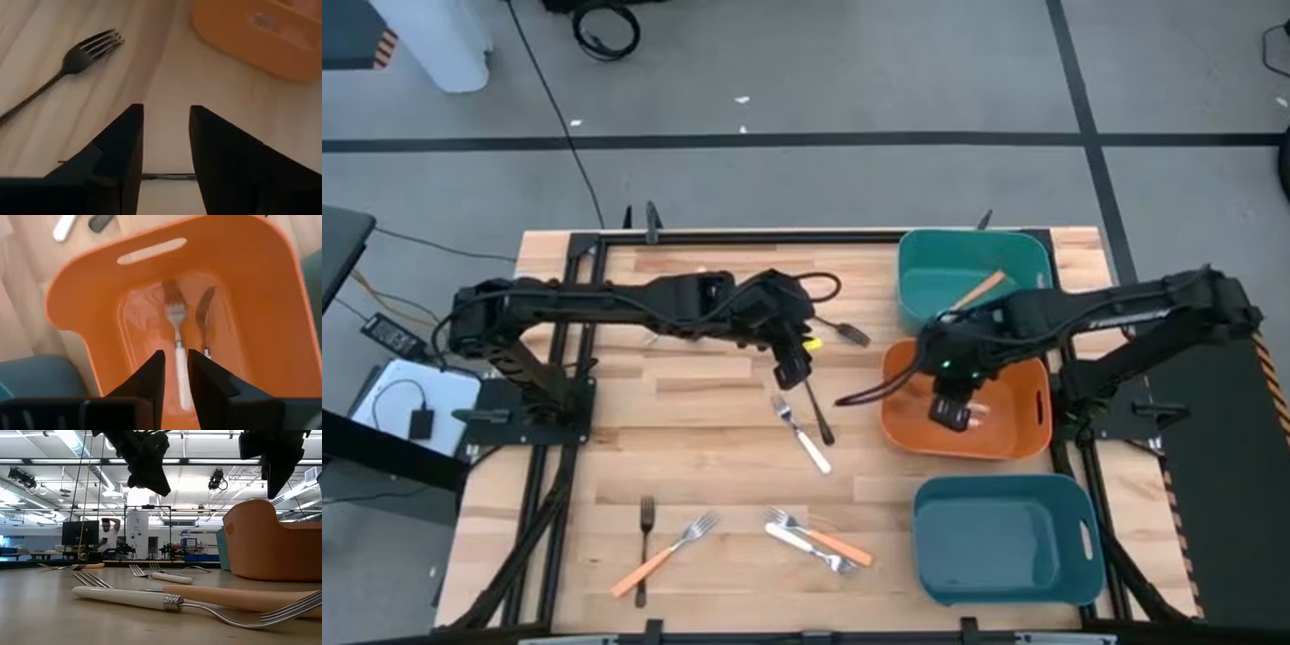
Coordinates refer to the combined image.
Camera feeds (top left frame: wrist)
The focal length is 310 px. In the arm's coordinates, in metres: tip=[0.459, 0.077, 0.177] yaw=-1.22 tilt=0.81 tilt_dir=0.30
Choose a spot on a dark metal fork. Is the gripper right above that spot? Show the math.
Dark metal fork: pixel (82, 57)
Where the gripper would land: (145, 180)
Offset right in the image ≈ -0.060 m
Offset up in the image ≈ 0.109 m
Image right, in the arm's axes = (cos(yaw), sin(yaw)) = (cos(-1.22), sin(-1.22)) = (0.344, -0.939)
Image up, in the arm's axes = (-sin(yaw), cos(yaw)) = (0.939, 0.344)
Move = offset right × image right + offset up × image up = -0.060 × (0.344, -0.939) + 0.109 × (0.939, 0.344) = (0.082, 0.094) m
Target = tip + move = (0.459, 0.077) + (0.082, 0.094) = (0.541, 0.171) m
Length of the move = √(0.082² + 0.094²) = 0.125 m
Lined up (within 0.02 m)? 0.125 ≥ 0.02, so no
